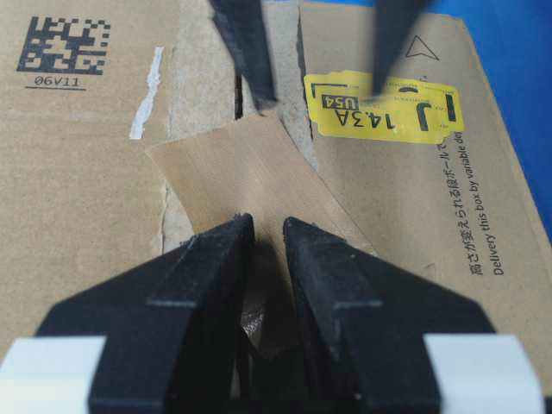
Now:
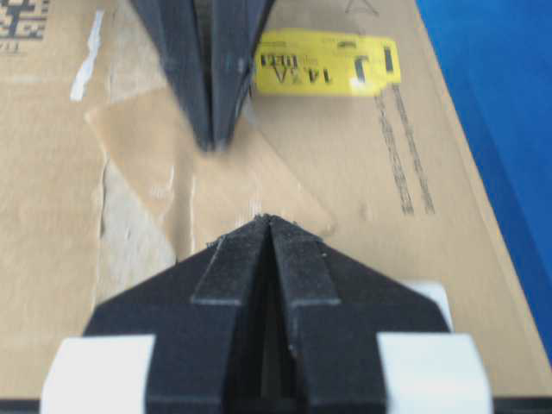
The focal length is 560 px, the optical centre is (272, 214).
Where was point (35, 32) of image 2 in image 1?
[95, 67]
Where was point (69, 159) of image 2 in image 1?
[128, 203]
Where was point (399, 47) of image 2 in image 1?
[461, 95]
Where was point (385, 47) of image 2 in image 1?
[447, 95]
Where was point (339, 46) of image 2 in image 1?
[401, 91]
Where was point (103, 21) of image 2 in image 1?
[163, 58]
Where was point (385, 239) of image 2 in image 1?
hidden
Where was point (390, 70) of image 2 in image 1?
[452, 118]
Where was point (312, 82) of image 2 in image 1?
[374, 126]
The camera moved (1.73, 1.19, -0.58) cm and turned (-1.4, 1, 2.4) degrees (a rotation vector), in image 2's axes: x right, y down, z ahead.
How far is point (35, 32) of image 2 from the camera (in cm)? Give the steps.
In image 1: (95, 67)
Lens distortion: small
With the camera's turn undone = (95, 67) rotated by (1.4, -1, -2.4) degrees = (77, 59)
Shift in x = 77 - 35 = 42 px
Pixels from centre = 77 - 272 = -195 px
Depth = (focal length * move right - pixels from centre * move ahead) / shift = (560 * 1.73 - (-195) * (-0.58)) / 42 = (968.8 - 113.1) / 42 = 855.7 / 42 = 20.4 cm
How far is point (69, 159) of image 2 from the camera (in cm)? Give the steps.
In image 1: (128, 203)
Lens distortion: small
With the camera's turn undone = (128, 203) rotated by (1.4, -1, -2.4) degrees = (117, 196)
Shift in x = 117 - 69 = 48 px
Pixels from centre = 117 - 272 = -155 px
Depth = (focal length * move right - pixels from centre * move ahead) / shift = (560 * 1.73 - (-155) * (-0.58)) / 48 = (968.8 - 89.9) / 48 = 878.9 / 48 = 18.3 cm
